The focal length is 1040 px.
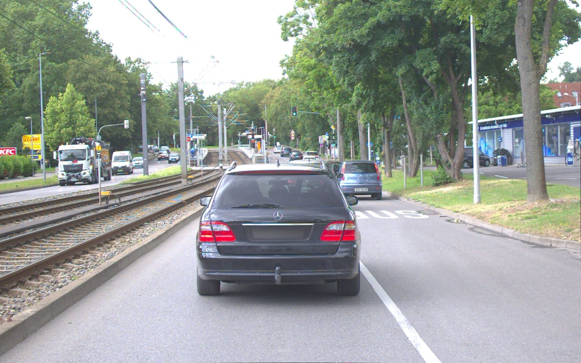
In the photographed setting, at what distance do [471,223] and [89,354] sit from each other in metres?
17.8

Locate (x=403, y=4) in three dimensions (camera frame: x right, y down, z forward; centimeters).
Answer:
(410, -612, 3694)

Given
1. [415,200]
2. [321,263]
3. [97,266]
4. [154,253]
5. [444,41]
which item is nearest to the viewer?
[321,263]

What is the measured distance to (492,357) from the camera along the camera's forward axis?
8.26 metres

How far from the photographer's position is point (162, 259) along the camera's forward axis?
15.8m

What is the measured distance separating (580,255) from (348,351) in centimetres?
876

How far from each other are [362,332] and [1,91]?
156 feet

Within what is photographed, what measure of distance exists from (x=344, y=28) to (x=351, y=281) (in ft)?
103

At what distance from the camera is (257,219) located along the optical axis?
33.7ft

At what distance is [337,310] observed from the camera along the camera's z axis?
1059 cm

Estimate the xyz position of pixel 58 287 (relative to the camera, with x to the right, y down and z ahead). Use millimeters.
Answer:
(-2668, 1265, 12009)

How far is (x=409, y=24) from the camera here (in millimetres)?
38069

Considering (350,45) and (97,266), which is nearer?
(97,266)

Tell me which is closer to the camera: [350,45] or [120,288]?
[120,288]

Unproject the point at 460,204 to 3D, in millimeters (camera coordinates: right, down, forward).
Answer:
(4917, 744, 29690)

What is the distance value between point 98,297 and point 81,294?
59 cm

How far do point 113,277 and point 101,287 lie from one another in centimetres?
73

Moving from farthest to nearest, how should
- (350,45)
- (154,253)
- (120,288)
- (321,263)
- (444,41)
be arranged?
1. (444,41)
2. (350,45)
3. (154,253)
4. (120,288)
5. (321,263)

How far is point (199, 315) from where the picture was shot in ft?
33.8

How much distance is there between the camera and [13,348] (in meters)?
8.15

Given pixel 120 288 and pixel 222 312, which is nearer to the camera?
pixel 222 312

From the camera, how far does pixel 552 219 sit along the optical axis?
19.6 metres

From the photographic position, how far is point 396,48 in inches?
1668
